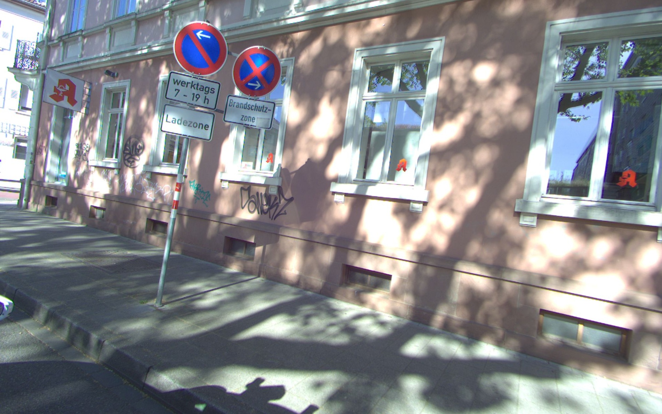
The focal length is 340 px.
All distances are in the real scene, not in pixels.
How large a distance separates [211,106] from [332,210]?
2214mm

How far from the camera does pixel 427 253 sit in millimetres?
4414

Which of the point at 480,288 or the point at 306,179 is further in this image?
the point at 306,179

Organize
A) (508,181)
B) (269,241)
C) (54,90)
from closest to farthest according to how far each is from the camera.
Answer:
(508,181) → (269,241) → (54,90)

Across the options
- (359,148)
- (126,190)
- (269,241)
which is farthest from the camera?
(126,190)

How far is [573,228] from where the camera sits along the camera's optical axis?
366 centimetres

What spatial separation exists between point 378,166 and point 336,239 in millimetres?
1409

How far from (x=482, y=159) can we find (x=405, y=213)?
1141 mm

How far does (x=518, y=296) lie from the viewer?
12.6 ft

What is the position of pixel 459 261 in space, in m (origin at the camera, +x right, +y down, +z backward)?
(1.55, 0.53, -4.16)

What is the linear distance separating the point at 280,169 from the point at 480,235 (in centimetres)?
330

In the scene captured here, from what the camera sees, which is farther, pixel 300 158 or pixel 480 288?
pixel 300 158

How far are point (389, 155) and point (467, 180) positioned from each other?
1.18 metres

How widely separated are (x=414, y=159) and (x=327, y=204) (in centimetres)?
151

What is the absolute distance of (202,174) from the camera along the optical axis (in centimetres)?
675

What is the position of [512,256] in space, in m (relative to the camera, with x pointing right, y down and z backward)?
(2.09, 0.45, -3.96)

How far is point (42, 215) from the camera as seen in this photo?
32.5ft

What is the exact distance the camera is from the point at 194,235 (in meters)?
6.67

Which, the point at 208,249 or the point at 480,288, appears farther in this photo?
the point at 208,249

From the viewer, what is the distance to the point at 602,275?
11.6 feet

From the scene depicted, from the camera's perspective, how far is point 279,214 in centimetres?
565

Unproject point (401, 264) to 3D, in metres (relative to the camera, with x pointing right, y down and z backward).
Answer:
(0.91, 0.61, -4.51)

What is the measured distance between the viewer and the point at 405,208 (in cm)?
461
